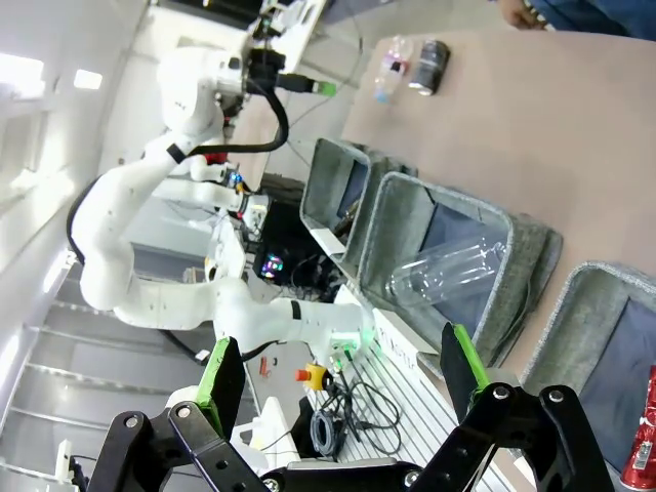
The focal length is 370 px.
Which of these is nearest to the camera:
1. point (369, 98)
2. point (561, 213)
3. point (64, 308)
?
point (561, 213)

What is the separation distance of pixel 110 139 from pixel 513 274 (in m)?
5.456

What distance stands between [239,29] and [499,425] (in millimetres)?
5581

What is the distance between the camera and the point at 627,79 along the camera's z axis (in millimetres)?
327

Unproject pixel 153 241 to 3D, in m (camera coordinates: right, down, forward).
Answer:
(-2.677, -0.182, 5.295)

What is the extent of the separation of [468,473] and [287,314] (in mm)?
893

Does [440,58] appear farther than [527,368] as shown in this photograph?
Yes

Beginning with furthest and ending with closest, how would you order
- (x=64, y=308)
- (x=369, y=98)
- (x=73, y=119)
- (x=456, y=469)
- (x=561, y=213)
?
(x=64, y=308) → (x=73, y=119) → (x=369, y=98) → (x=561, y=213) → (x=456, y=469)

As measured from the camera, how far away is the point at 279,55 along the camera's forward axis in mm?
633

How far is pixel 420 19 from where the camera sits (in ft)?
6.992

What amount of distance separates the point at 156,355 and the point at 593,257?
14.101 ft

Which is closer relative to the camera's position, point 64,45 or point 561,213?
point 561,213

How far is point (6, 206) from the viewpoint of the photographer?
2161 mm

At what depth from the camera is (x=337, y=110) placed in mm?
2262

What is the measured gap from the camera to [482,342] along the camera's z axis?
1.344 ft

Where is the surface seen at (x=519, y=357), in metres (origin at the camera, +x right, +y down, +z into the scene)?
(0.251, 0.137, 0.437)

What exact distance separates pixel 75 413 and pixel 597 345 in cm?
393.3

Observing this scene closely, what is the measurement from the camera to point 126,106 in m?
4.369

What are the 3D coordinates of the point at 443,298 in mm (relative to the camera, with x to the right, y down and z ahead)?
(184, 73, 578)

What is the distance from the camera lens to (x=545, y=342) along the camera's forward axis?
12.58 inches

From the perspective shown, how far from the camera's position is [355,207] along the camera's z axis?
86.1 centimetres

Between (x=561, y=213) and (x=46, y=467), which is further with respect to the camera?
(x=46, y=467)

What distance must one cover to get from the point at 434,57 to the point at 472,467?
2.436ft
